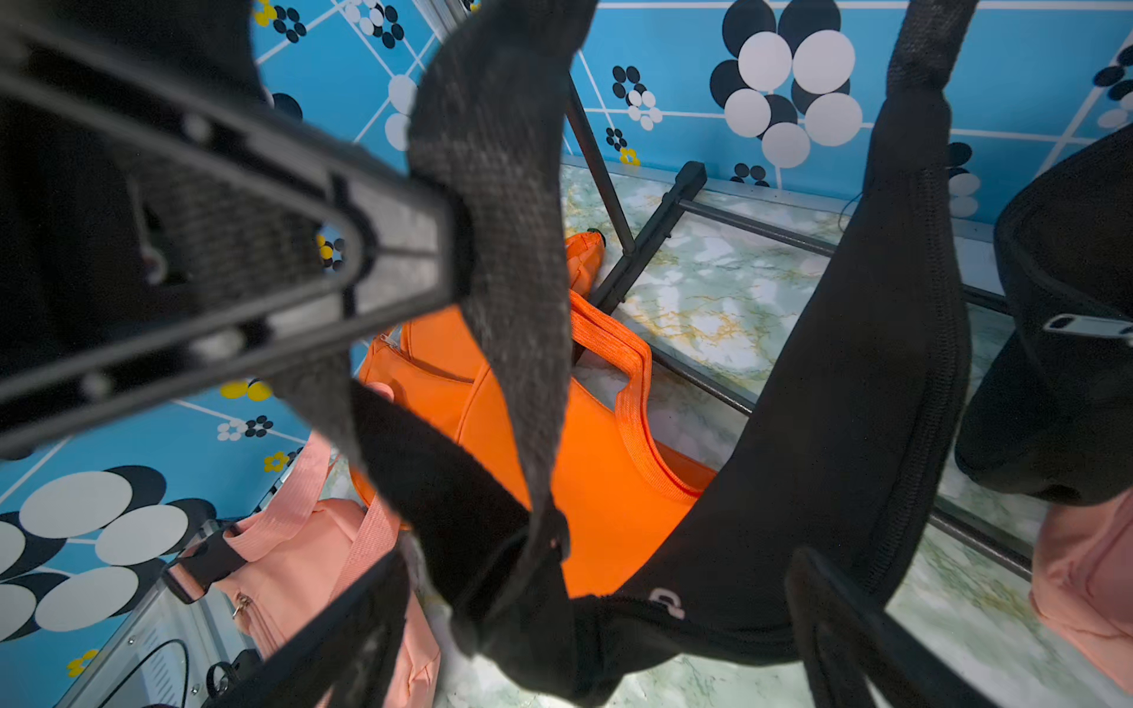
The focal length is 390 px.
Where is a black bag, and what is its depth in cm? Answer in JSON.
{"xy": [1044, 367], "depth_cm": 21.9}
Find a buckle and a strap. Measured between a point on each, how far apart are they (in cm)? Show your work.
Buckle: at (206, 561), depth: about 37.6 cm
Strap: at (603, 335), depth: about 42.2 cm
Offset in the image plane: about 43.1 cm
Depth offset = 42.2 - 37.6 = 4.6 cm
Straight-line distance = sqrt(offset in the image plane^2 + depth offset^2) = sqrt(43.1^2 + 4.6^2) = 43.3 cm
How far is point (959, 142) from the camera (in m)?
0.37
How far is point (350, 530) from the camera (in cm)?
41.4
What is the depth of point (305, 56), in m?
0.49
